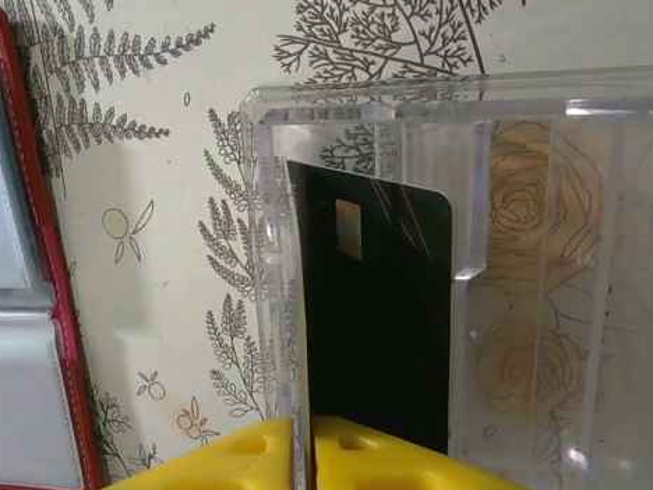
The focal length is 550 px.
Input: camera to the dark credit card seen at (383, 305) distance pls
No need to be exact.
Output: Approximately 10 cm.
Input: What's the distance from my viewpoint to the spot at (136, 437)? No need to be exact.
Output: 17 cm or so.
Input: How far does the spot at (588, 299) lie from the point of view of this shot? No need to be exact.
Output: The depth is 13 cm.
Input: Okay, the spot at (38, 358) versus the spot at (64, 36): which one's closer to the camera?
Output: That would be the spot at (64, 36).
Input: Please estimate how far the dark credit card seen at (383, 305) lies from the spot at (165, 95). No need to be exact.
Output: Somewhere around 8 cm.
